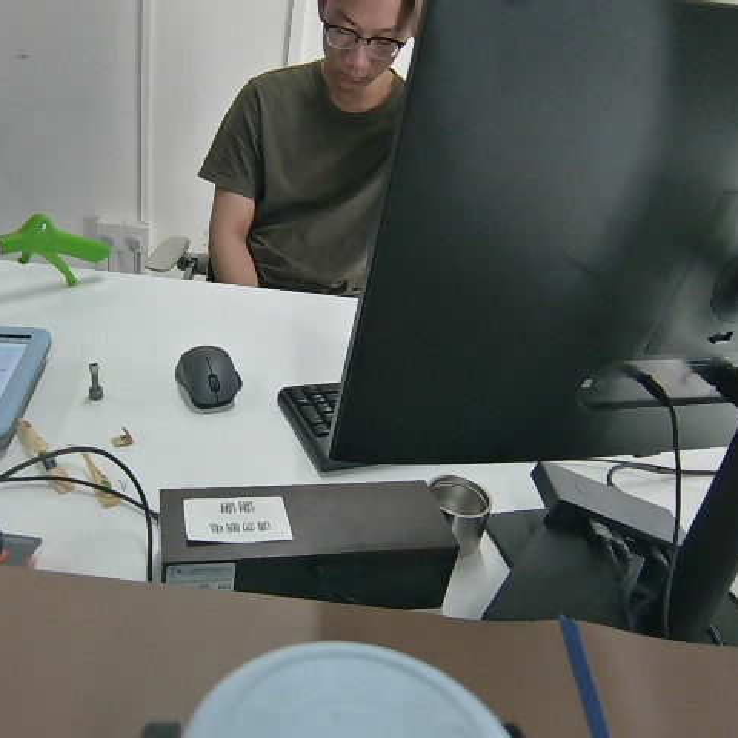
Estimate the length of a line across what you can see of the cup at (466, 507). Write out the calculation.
True size: about 6.0 cm
Opposite edges: (453, 475), (480, 539)
Apparent size = sqrt((480 - 453)^2 + (539 - 475)^2) = 69 px
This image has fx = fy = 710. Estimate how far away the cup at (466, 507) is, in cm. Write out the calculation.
Distance from the camera = focal length * true size / apparent size = 710 * 6.0 / 69 = 61.7 cm
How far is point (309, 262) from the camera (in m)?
1.37
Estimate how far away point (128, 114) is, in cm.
216.3
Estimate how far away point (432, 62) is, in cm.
36.0
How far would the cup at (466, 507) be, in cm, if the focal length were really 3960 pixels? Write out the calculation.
Distance from the camera = focal length * true size / apparent size = 3960 * 6.0 / 69 = 344.3 cm
